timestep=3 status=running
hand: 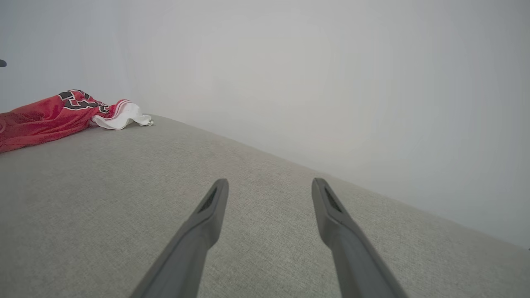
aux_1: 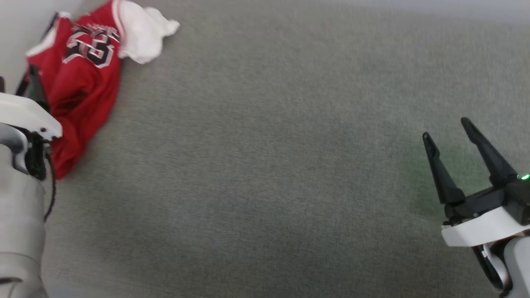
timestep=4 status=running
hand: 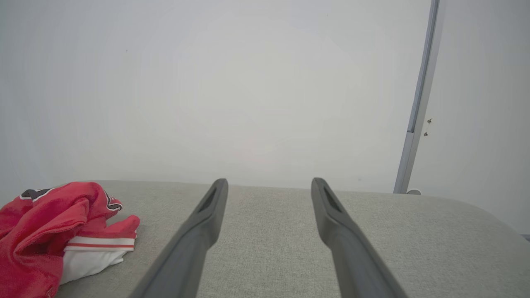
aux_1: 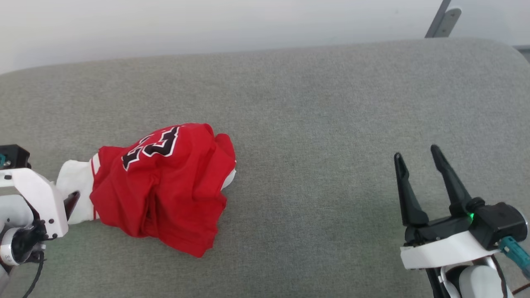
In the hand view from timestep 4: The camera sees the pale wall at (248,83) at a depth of 56.6 centimeters.
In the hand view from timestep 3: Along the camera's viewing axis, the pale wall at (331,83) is 44.6 centimeters out.
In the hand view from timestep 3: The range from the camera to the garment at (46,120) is 38.4 centimeters.
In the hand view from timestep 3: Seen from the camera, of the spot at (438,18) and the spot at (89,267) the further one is the spot at (438,18).
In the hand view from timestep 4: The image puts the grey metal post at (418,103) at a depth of 55.1 centimeters.
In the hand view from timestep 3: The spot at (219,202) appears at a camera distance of 9.4 centimeters.
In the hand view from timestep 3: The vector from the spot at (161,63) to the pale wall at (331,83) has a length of 56.4 centimeters.
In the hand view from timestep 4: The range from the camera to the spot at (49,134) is 71.7 centimeters.
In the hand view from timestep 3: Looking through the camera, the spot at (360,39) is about 39.1 centimeters away.
